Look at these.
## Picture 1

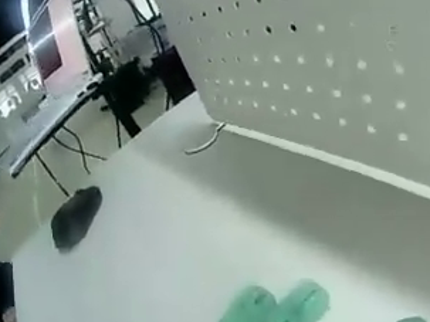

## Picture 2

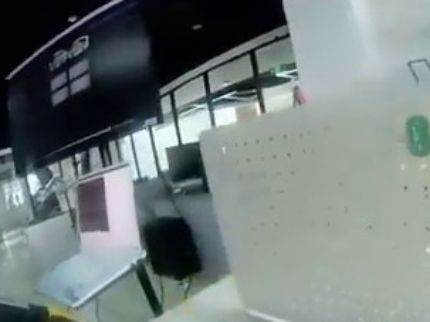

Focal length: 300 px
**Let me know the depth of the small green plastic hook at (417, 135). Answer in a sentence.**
The small green plastic hook at (417, 135) has a depth from the camera of 10.5 in.

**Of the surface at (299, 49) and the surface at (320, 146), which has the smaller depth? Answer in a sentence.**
Of the surface at (299, 49) and the surface at (320, 146), nearest the camera position is the surface at (320, 146).

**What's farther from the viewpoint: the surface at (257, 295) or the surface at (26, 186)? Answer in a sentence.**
Between the surface at (26, 186) and the surface at (257, 295), the one that lies farther from the camera is the surface at (26, 186).

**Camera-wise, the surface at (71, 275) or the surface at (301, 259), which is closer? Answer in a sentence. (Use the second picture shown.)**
Weighing the surface at (71, 275) against the surface at (301, 259) for camera distance, the nearer is the surface at (301, 259).

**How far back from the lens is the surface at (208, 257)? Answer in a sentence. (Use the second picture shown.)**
The camera is separated from the surface at (208, 257) by 106.7 in.

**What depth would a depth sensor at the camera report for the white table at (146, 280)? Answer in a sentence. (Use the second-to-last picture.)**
Seen from the camera, the white table at (146, 280) lies at a depth of 9.7 in.

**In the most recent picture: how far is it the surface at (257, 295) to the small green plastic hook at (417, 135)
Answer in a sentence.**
From the surface at (257, 295) to the small green plastic hook at (417, 135) it is 15.7 in.

